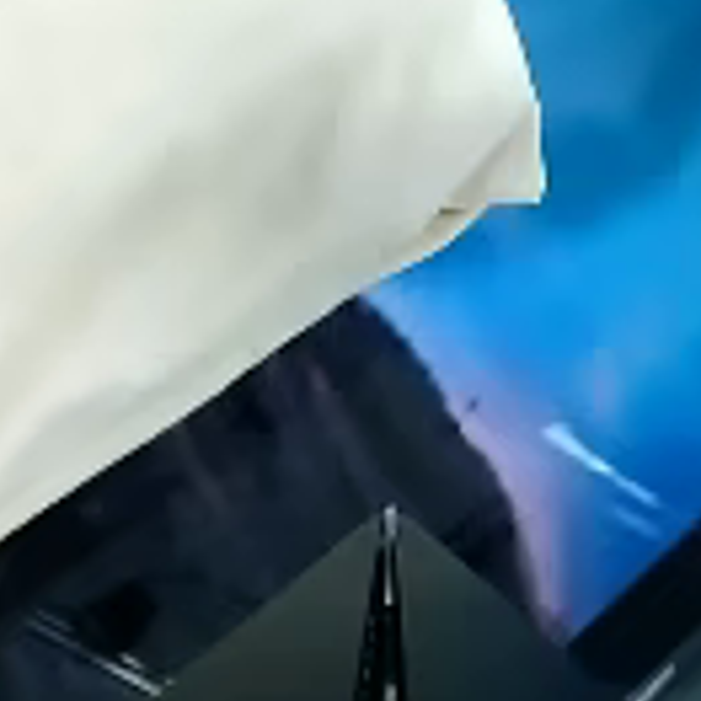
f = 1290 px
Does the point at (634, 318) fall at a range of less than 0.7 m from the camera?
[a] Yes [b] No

a

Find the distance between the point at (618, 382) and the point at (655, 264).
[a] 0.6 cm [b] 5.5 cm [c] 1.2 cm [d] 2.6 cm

b

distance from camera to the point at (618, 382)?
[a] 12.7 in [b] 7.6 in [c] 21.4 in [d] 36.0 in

c

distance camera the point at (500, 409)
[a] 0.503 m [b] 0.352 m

a

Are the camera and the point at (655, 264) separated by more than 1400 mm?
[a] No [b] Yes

a

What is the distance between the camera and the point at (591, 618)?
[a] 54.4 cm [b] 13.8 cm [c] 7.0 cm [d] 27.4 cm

a

